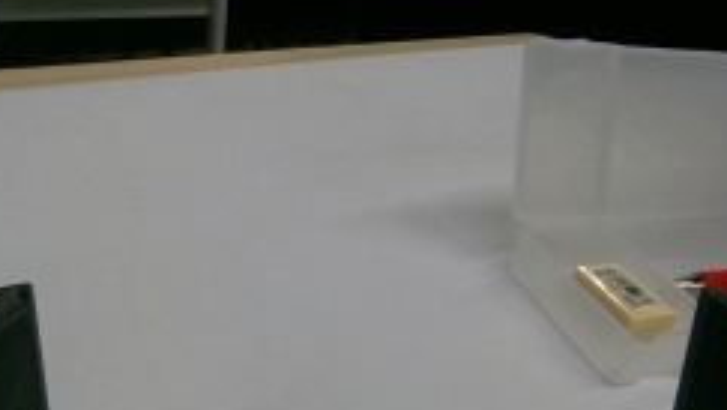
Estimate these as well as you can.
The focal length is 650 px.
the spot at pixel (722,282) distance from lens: 27.7 centimeters
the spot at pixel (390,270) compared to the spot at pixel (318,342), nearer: the spot at pixel (318,342)
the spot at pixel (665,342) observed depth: 22.5 centimeters
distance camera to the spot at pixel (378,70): 49.9 centimeters
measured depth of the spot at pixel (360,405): 19.4 centimeters
